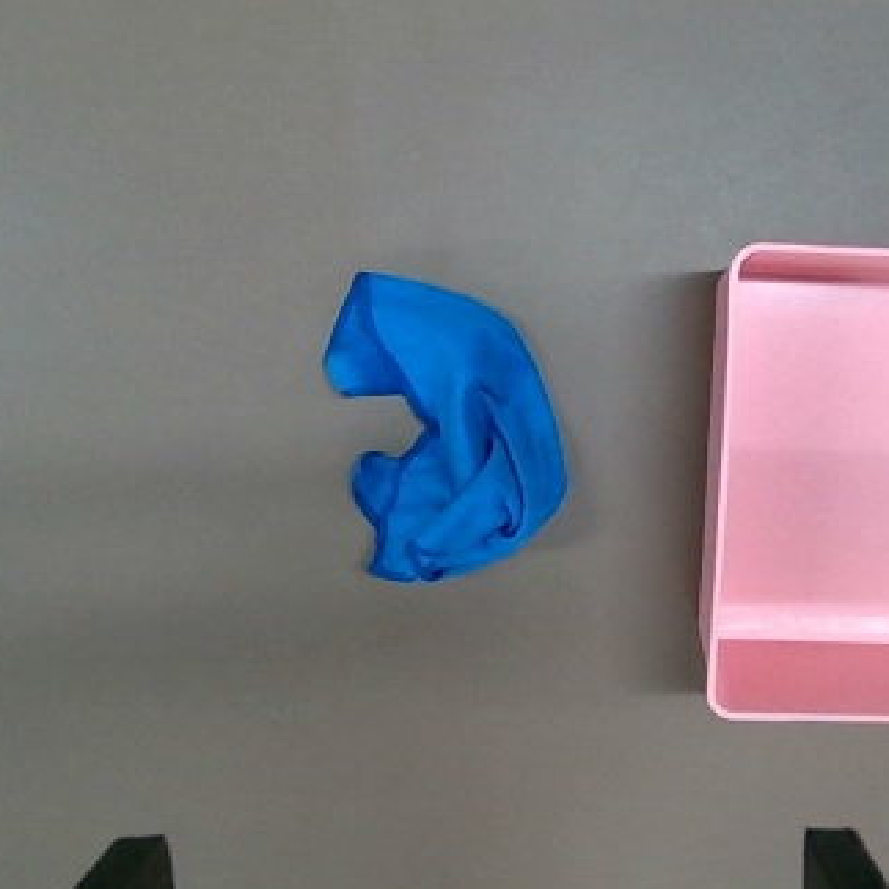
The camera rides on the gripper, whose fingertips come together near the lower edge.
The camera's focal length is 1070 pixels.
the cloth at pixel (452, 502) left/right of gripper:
Left.
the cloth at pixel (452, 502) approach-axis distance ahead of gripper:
44.1 cm.
